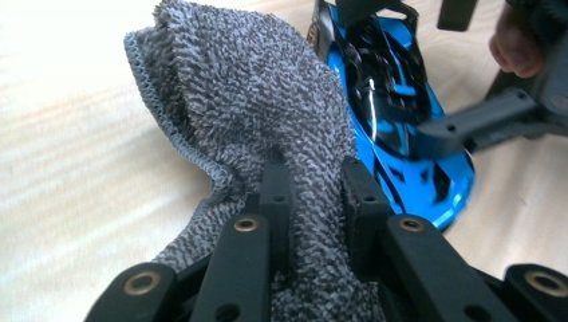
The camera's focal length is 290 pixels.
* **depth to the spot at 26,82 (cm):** 12.3
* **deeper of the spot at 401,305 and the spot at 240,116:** spot at 240,116
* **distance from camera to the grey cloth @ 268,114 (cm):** 8.5
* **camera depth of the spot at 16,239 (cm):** 9.4
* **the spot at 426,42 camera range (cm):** 24.0
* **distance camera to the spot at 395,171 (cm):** 12.5
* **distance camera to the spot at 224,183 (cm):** 8.8
